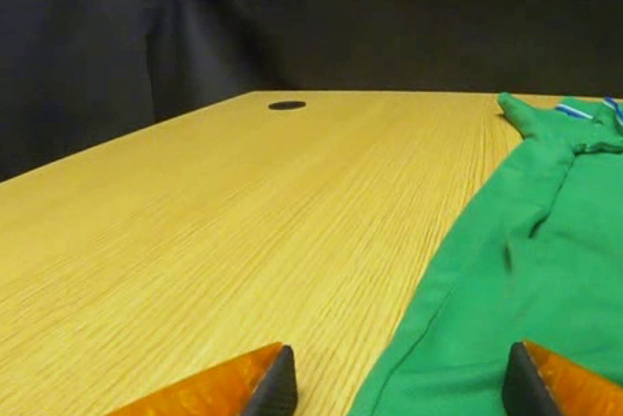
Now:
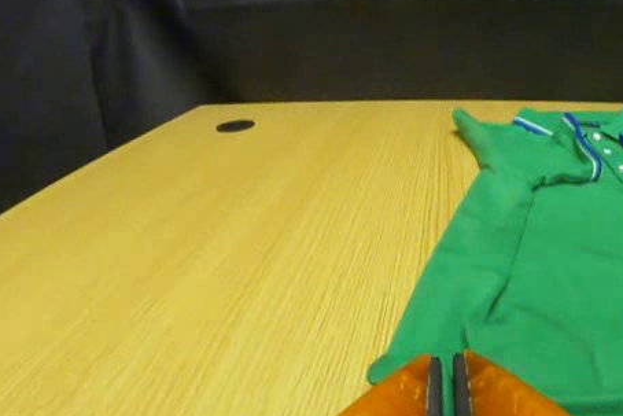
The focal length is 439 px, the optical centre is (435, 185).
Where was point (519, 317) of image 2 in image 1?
[559, 242]
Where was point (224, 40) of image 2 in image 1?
[278, 30]
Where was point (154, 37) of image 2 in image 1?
[209, 26]
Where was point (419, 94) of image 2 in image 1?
[465, 86]
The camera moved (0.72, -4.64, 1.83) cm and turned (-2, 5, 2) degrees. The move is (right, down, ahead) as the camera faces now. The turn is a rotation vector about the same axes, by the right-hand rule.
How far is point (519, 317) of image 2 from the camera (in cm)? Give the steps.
In image 1: (559, 242)
Lens distortion: too large to triangulate
Depth ≈ 20.1 cm
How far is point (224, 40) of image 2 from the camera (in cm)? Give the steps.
In image 1: (278, 30)
Lens distortion: too large to triangulate
Depth ≈ 61.5 cm
